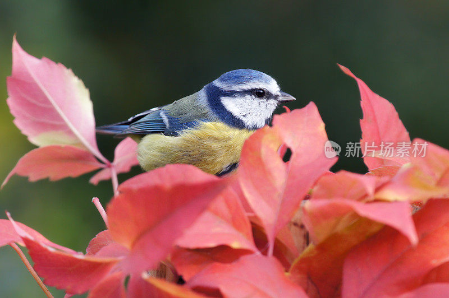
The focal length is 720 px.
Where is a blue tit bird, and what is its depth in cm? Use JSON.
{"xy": [204, 122], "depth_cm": 31.9}
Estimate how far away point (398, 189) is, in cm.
16.0
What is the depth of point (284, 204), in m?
0.165
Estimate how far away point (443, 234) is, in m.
0.166
